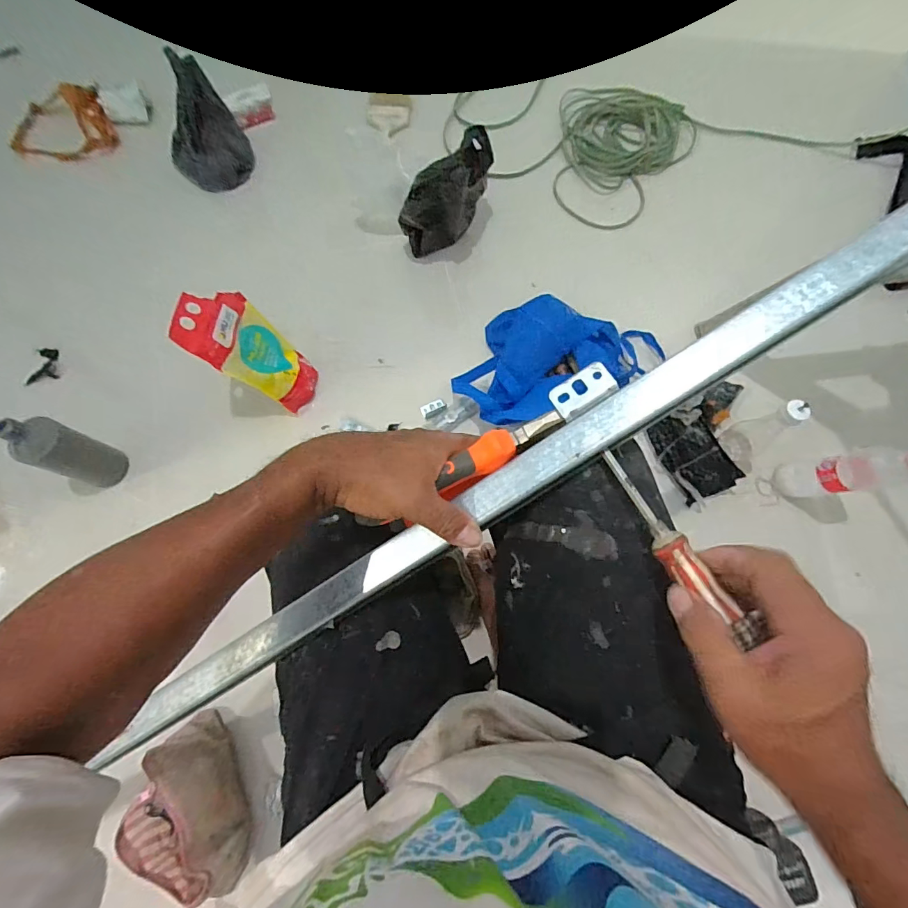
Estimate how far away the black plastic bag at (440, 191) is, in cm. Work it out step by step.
Edges: (474, 125), (418, 259)
True span ≈ 28.3 cm
Apparent span = √((474 − 418)² + (259 − 125)²) = 145 px
Focal length ≈ 460 px
Depth = focal length × true span ÷ apparent span = 460 × 28.3 ÷ 145 = 89.8 cm
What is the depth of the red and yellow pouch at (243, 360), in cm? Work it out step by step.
Edges: (177, 300), (317, 387)
True span ≈ 27.7 cm
Apparent span = √((317 − 177)² + (387 − 300)²) = 165 px
Depth = focal length × true span ÷ apparent span = 460 × 27.7 ÷ 165 = 77.2 cm
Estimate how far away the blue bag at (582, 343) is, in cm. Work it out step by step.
Edges: (458, 395), (635, 330)
True span ≈ 35.5 cm
Apparent span = √((635 − 458)² + (395 − 330)²) = 189 px
Depth = focal length × true span ÷ apparent span = 460 × 35.5 ÷ 189 = 86.4 cm
